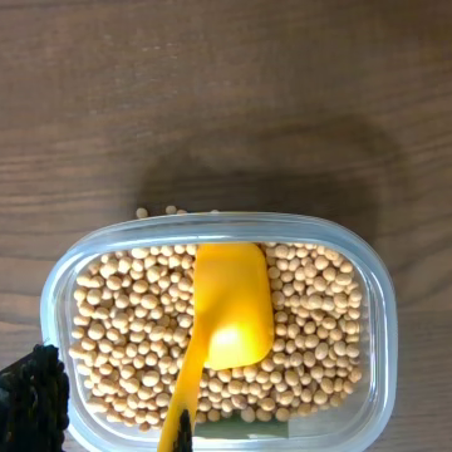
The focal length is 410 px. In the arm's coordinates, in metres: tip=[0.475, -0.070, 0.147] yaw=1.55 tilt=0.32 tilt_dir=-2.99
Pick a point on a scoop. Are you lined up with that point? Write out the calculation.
Scoop: pixel (232, 308)
Spot straight below the gripper: (266, 271)
Offset right in the image ≈ -0.014 m
Offset up in the image ≈ -0.012 m
Image right, in the arm's axes = (cos(yaw), sin(yaw)) = (cos(1.55), sin(1.55)) = (0.021, 1.000)
Image up, in the arm's axes = (-sin(yaw), cos(yaw)) = (-1.000, 0.021)
Move = offset right × image right + offset up × image up = -0.014 × (0.021, 1.000) + (-0.012) × (-1.000, 0.021) = (0.012, -0.014) m
Goal = tip + move = (0.475, -0.070) + (0.012, -0.014) = (0.487, -0.084) m
Distance to move = √(0.012² + (-0.014)²) = 0.018 m
Lined up (within 0.02 m)? 0.018 < 0.02, so yes
